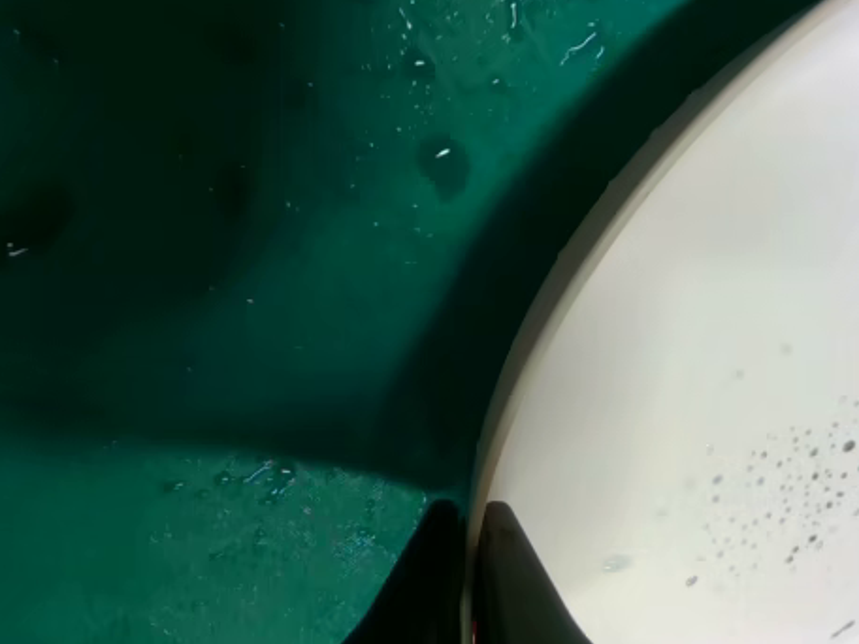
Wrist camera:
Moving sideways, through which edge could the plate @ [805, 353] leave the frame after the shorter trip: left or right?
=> right
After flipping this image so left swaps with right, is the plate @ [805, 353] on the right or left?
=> left
